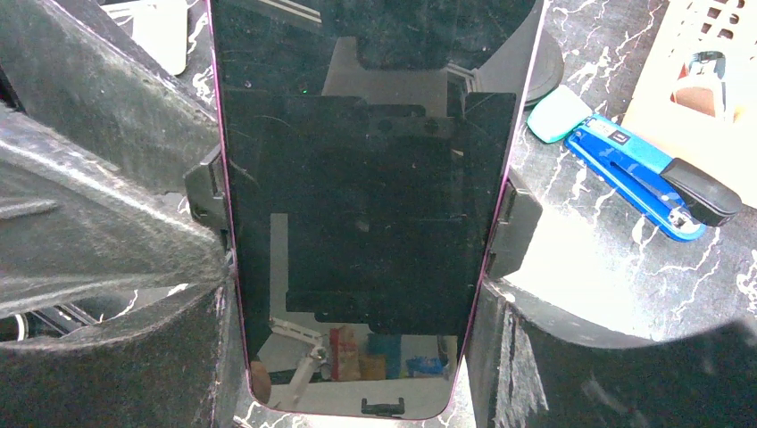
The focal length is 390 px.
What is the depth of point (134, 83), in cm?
10.4
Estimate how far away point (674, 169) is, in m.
0.34
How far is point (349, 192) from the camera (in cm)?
10.1
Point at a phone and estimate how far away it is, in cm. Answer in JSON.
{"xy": [371, 88], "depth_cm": 8.9}
